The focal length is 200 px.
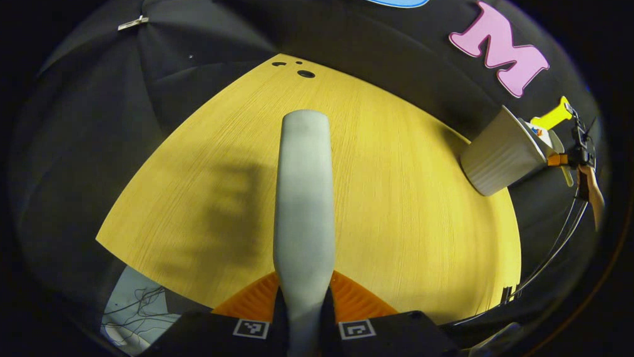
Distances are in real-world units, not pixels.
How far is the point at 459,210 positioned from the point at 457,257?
14.0 cm

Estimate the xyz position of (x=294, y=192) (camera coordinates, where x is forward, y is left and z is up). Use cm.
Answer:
(11.7, 1.3, -0.9)

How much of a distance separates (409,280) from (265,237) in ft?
0.788

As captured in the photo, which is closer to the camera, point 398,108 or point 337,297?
point 337,297

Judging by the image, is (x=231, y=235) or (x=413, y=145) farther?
(x=413, y=145)

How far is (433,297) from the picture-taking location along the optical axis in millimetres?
246

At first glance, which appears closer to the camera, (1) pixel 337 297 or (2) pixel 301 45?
(1) pixel 337 297

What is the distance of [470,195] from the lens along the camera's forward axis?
460 mm

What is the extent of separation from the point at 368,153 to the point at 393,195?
0.372 feet

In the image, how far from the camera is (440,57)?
1.416 ft

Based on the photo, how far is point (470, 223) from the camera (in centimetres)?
39.0

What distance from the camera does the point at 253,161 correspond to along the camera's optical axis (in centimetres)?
29.6

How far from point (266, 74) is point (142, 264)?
1.855 ft

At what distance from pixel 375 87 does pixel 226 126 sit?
581 millimetres

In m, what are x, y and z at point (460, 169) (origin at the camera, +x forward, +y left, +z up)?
(0.521, -0.464, 0.033)

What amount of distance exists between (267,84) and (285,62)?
21.4cm

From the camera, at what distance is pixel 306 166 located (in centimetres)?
12.5

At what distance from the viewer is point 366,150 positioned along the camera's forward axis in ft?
1.333

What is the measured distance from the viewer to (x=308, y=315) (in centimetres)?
8.8

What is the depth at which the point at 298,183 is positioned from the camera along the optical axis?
119 millimetres

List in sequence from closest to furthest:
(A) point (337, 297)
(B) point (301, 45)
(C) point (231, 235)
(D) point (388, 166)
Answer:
(A) point (337, 297) < (C) point (231, 235) < (D) point (388, 166) < (B) point (301, 45)

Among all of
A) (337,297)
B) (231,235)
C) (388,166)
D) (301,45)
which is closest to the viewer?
(337,297)

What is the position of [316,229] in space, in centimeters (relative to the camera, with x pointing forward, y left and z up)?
(10.9, 0.0, -3.2)
